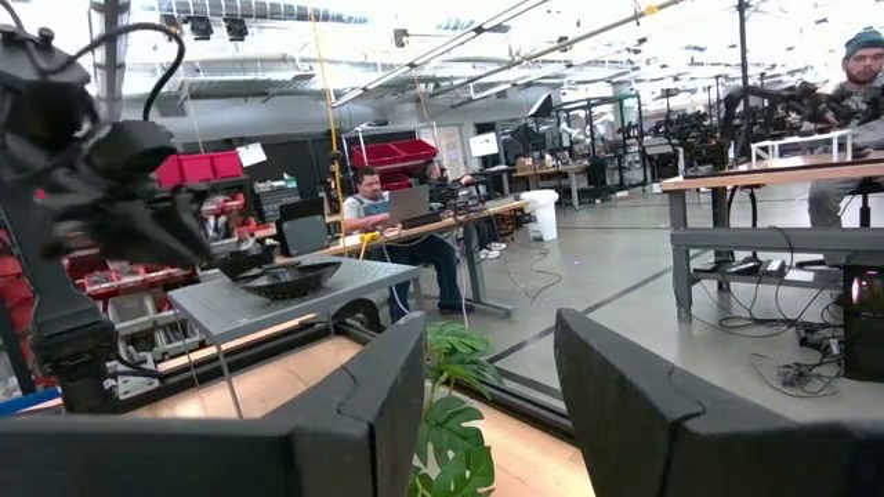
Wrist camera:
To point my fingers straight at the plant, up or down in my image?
down
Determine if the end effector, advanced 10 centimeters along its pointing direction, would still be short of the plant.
Yes.
